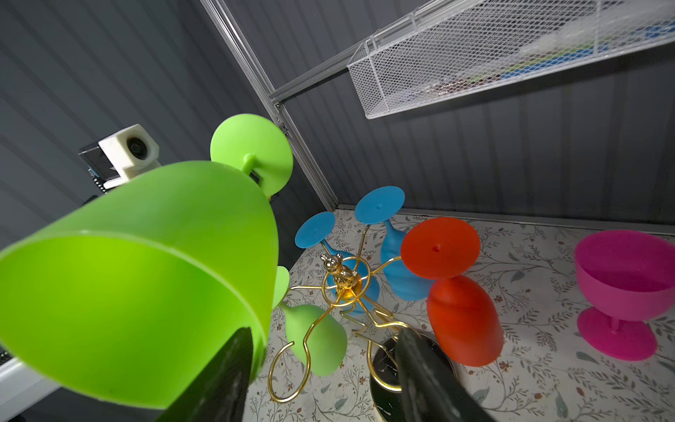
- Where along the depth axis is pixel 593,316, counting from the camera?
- The distance between the lens and pixel 593,316 is 14.7 inches.
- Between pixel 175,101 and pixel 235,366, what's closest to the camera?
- Pixel 175,101 and pixel 235,366 differ in depth, and the closer of them is pixel 235,366.
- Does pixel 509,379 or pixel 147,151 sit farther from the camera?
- Of pixel 509,379 and pixel 147,151, the more remote from the camera is pixel 509,379.
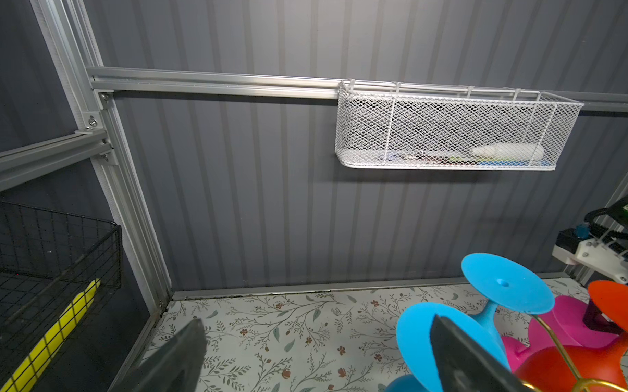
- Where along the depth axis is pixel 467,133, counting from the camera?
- The distance between the lens and pixel 467,133 is 15.3 inches.
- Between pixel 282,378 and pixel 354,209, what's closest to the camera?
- Pixel 282,378 and pixel 354,209 differ in depth, and the closer of them is pixel 282,378.
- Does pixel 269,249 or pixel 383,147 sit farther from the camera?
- Of pixel 269,249 and pixel 383,147, the more remote from the camera is pixel 269,249.
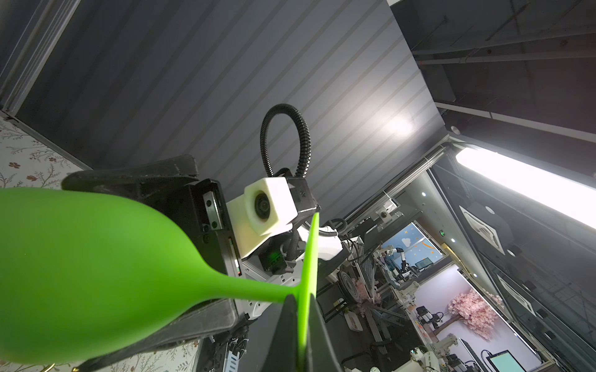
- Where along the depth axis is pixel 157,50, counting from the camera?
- The distance between the lens and pixel 157,50 is 22.1 inches.
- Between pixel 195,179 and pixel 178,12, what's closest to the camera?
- Pixel 195,179 and pixel 178,12 differ in depth, and the closer of them is pixel 195,179.
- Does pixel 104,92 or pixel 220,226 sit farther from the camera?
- Of pixel 104,92 and pixel 220,226, the more remote from the camera is pixel 104,92.
